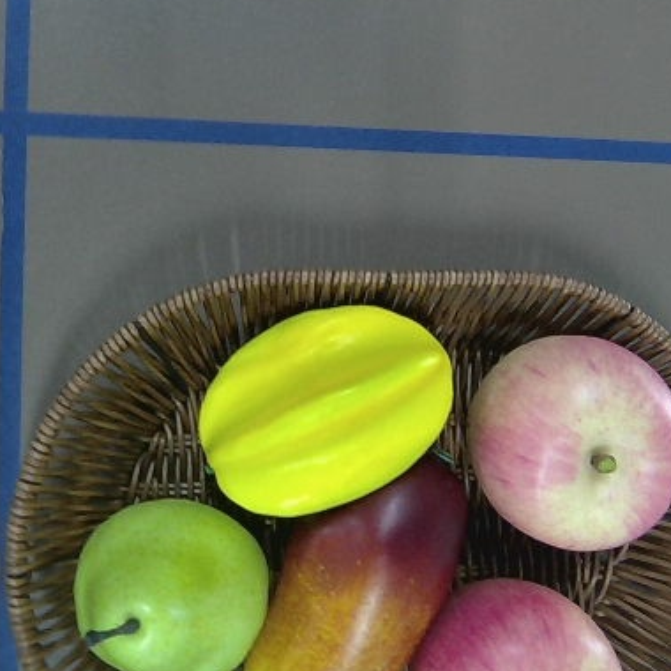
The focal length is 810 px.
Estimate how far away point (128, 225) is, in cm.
35.8
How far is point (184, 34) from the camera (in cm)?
36.0
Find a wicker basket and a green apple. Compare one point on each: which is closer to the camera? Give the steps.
Wicker basket: pixel (115, 444), depth ~ 33.0 cm
Green apple: pixel (173, 576), depth ~ 28.4 cm
Compare the depths: 28.4 < 33.0
Closer: green apple
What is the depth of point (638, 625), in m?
0.34
